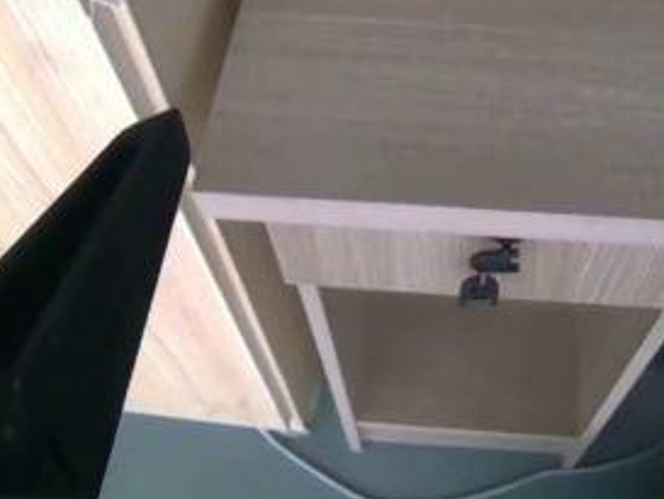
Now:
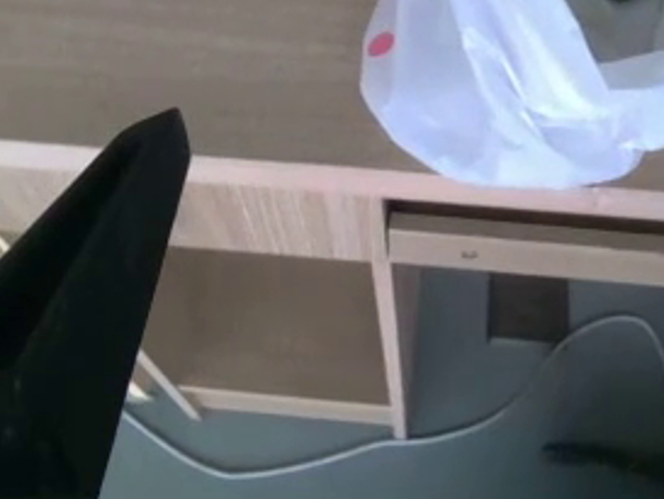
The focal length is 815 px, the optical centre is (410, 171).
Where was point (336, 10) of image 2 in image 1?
out of view
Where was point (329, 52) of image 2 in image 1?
out of view
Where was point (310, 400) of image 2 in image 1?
[489, 433]
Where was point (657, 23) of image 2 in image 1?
out of view
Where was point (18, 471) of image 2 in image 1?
on the gripper
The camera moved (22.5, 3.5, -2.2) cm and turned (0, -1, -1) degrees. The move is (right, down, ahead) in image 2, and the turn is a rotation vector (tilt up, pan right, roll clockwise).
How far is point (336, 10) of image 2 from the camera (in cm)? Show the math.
Same point in image 1: out of view, so can't triangulate
Depth ≈ 50.7 cm
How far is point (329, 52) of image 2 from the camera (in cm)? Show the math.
Same point in image 1: out of view, so can't triangulate
Depth ≈ 48.9 cm
